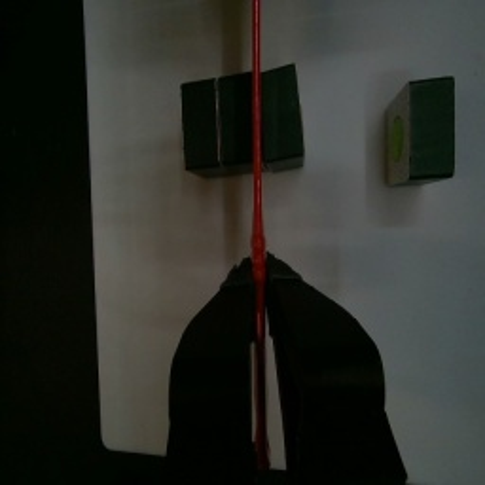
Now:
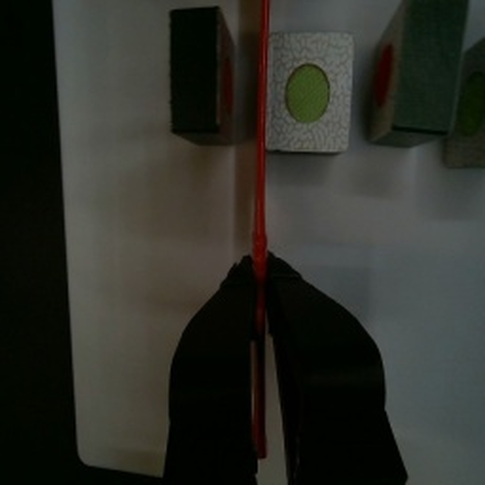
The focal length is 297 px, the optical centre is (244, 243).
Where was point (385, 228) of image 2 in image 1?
[373, 238]
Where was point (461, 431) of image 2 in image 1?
[443, 410]
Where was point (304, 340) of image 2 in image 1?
on the gripper
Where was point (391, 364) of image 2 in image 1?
[382, 352]
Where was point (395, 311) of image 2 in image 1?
[383, 307]
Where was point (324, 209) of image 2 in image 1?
[324, 223]
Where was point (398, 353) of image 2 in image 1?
[388, 342]
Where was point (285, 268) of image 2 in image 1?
on the gripper
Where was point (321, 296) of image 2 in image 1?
on the gripper
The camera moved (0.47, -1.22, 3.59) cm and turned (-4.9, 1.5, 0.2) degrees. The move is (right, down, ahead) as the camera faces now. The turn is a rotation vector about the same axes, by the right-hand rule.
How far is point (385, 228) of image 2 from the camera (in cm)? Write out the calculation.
In image 1: (373, 238)
Lens distortion: small
Without the rotation = (373, 238) rotated by (4.9, -1.5, -0.2) degrees = (364, 212)
Disparity in x = 364 − 385 = -21 px
Pixels from centre = 364 − 244 = 120 px
Depth = (focal length × move right − pixels from centre × move ahead) / disparity = (297 × 0.47 − 120 × 3.59) / (-21) = (139.59 − 430.8) / (-21) = -291.21 / (-21) = 13.9 cm
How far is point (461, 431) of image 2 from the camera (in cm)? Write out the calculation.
In image 1: (443, 410)
Lens distortion: small, but non-square pixels can throw off triangulation
Estimated depth ≈ 15.0 cm
